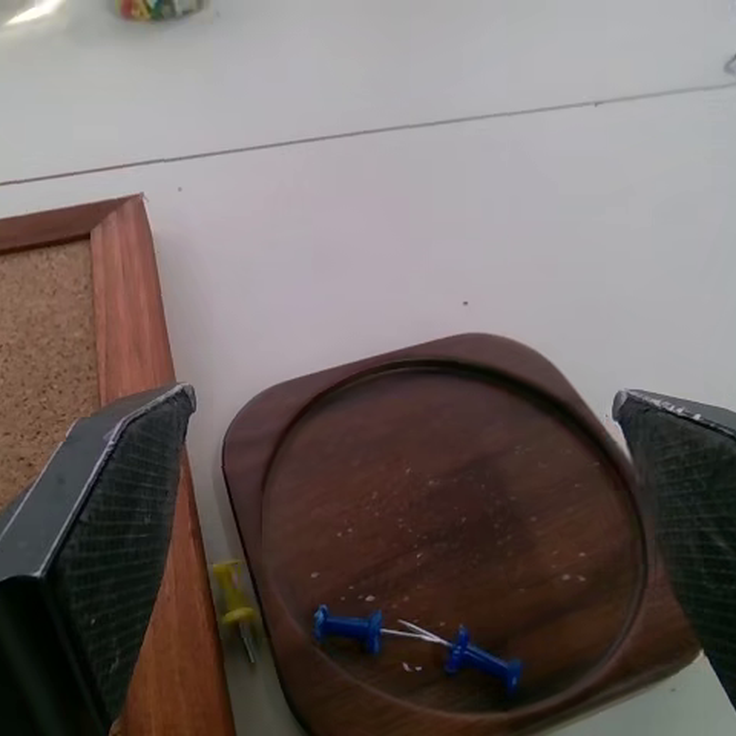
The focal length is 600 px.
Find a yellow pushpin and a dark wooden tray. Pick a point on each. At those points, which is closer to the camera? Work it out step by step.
Yellow pushpin: at (241, 614), depth ≈ 12.0 cm
Dark wooden tray: at (436, 483), depth ≈ 14.1 cm
Depths: 12.0 < 14.1
Closer to the camera: yellow pushpin
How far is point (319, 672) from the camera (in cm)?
11.3
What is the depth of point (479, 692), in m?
0.112
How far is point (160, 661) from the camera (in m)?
0.112
